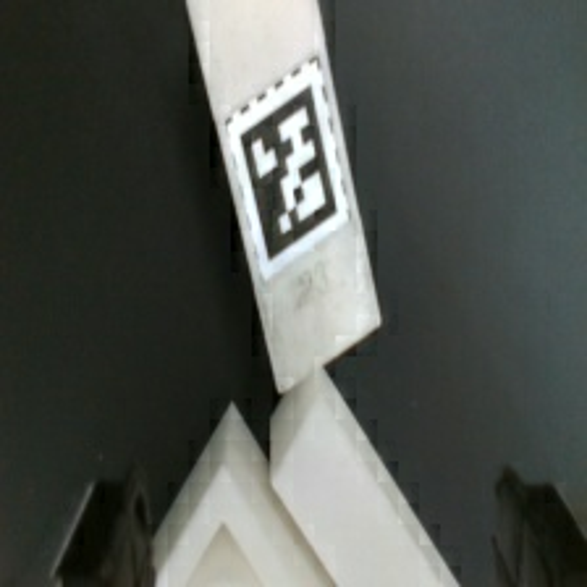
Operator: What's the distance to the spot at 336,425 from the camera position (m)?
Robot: about 0.112 meters
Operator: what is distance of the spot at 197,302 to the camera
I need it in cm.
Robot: about 13.7 centimeters
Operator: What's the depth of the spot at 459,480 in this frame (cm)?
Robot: about 14.9 centimeters
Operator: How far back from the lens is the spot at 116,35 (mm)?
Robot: about 128 millimeters
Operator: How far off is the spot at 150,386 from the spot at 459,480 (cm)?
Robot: about 11.0 centimeters
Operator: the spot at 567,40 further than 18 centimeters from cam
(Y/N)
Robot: N
